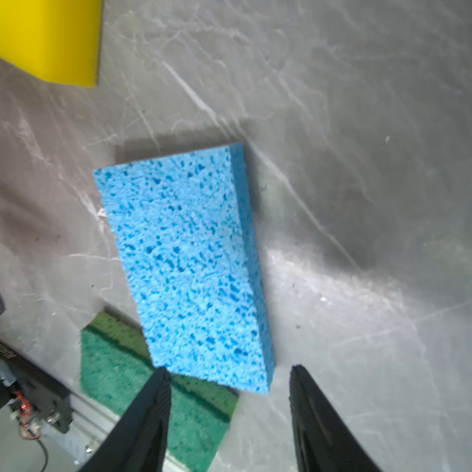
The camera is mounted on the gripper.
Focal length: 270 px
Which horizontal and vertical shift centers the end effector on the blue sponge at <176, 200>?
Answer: About 0.023 m to the left and 0.043 m up.
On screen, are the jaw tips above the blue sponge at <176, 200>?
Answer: No.
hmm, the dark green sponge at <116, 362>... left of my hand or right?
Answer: Left, that's it.
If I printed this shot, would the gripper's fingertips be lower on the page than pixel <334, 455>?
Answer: No.
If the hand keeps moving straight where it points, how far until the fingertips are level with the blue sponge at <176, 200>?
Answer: It's 0.055 m.
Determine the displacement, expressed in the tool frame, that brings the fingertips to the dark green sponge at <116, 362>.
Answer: In the tool frame, the offset from the fingertips to the dark green sponge at <116, 362> is 0.075 m to the left, 0.071 m down and 0.063 m forward.
